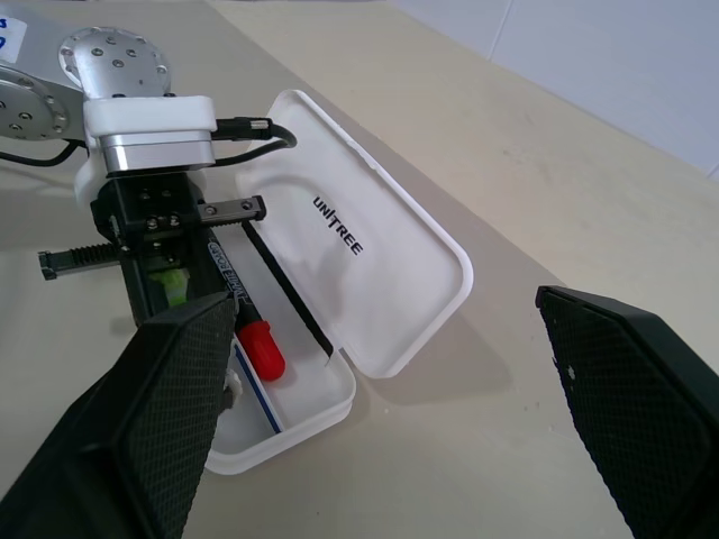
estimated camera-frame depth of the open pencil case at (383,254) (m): 0.251
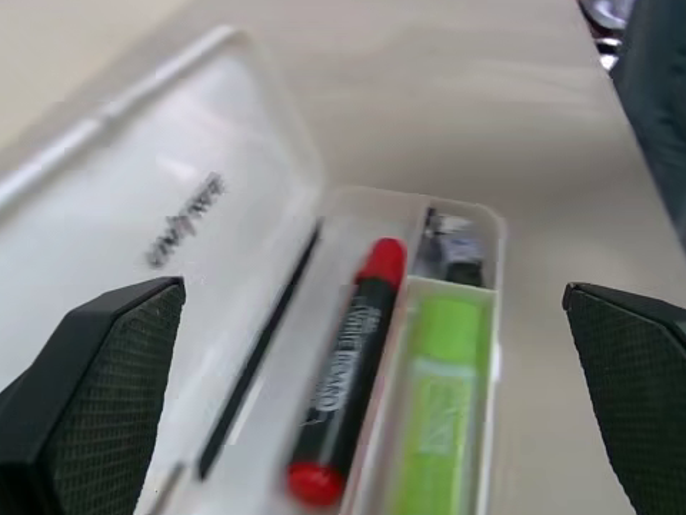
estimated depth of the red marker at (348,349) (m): 0.208
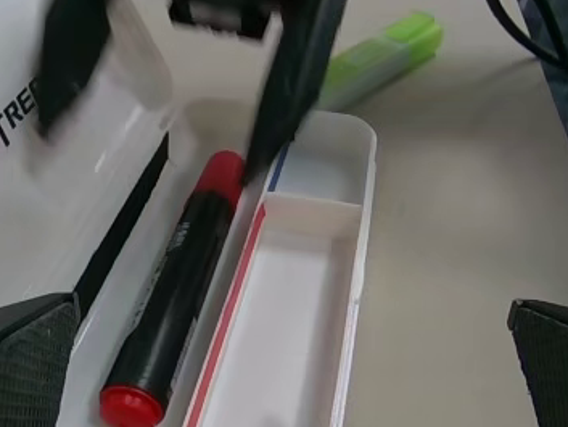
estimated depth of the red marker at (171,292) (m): 0.196
